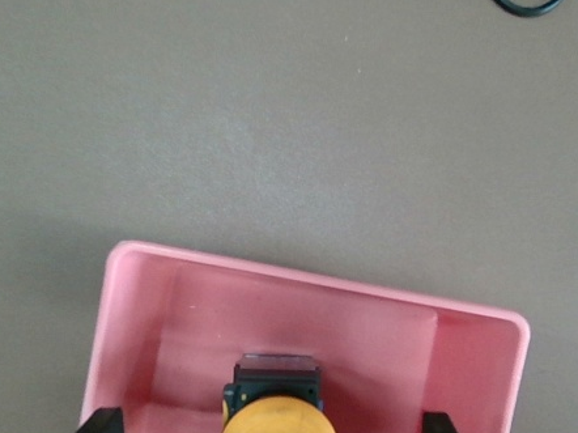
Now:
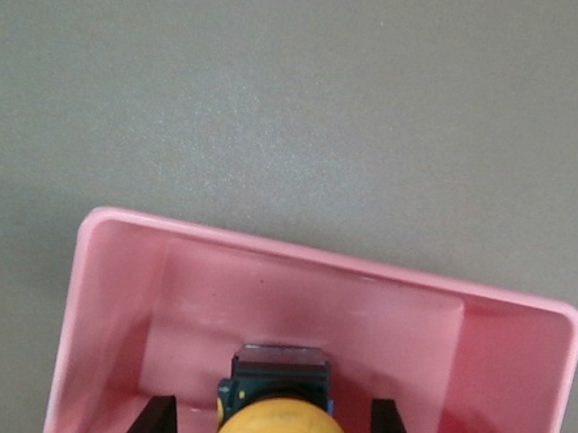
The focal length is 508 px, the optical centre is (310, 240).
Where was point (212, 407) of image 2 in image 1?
[215, 409]
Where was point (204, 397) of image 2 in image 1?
[209, 400]
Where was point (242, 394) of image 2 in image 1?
[244, 396]
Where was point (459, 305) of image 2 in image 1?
[433, 315]
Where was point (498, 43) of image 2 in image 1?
[461, 86]
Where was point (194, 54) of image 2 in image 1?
[195, 100]
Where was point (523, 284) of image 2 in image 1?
[489, 295]
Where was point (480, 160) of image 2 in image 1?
[448, 187]
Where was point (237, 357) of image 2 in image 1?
[238, 365]
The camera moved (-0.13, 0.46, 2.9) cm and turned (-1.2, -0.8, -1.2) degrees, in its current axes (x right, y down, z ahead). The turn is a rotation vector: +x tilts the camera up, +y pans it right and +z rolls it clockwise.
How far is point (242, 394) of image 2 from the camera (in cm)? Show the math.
In image 1: (244, 396)
Lens distortion: small
Corrected for the turn = (244, 396) rotated by (1.2, 0.8, 1.2) degrees = (248, 383)
Parallax in y = 383 - 394 = -11 px
Pixels from centre = 383 - 240 = 143 px
Depth = (focal length · move down - pixels from centre · move ahead) / parallax = (508 · 0.46 - 143 · 2.9) / (-11) = (233.68 - 414.7) / (-11) = -181.02 / (-11) = 16.5 cm
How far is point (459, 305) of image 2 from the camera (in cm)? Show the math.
In image 1: (433, 315)
Lens distortion: small
Corrected for the turn = (433, 315) rotated by (1.2, 0.8, 1.2) degrees = (439, 307)
Parallax in x = 439 - 459 = -20 px
Pixels from centre = 439 - 310 = 129 px
Depth = (focal length · move right - pixels from centre · move ahead) / parallax = (508 · (-0.13) - 129 · 2.9) / (-20) = (-66.04 - 374.1) / (-20) = -440.14 / (-20) = 22.0 cm
